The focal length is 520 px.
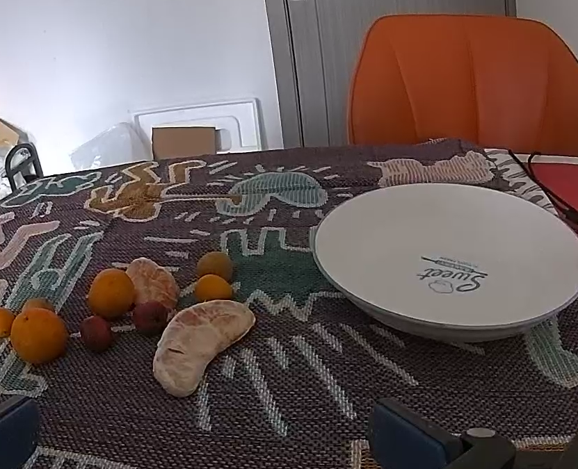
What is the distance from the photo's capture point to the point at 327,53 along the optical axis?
1.76 metres

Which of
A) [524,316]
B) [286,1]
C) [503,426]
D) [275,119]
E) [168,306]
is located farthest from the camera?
[275,119]

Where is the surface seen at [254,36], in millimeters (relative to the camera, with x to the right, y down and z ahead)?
(-101, -701, 1748)

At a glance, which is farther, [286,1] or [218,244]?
[286,1]

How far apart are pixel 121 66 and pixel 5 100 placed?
54.2 centimetres

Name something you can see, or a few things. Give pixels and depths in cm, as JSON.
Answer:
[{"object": "orange chair", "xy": [478, 89], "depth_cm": 88.2}, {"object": "white bowl", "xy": [450, 262], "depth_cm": 40.5}]

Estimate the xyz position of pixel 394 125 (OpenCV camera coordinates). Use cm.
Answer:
(18.1, -18.4, 85.5)

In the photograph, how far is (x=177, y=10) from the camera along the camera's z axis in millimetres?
1708

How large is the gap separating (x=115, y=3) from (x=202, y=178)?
142.0 centimetres

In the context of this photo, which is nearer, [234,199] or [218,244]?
[218,244]

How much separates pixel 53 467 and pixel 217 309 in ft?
0.51

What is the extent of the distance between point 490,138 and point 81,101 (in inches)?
61.47

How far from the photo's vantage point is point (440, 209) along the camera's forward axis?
0.45 meters

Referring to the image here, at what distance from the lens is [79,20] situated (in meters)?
1.72

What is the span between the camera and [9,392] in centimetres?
30.7

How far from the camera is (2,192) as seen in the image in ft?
5.84

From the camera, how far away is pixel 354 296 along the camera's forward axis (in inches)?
12.56

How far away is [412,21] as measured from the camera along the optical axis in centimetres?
86.7
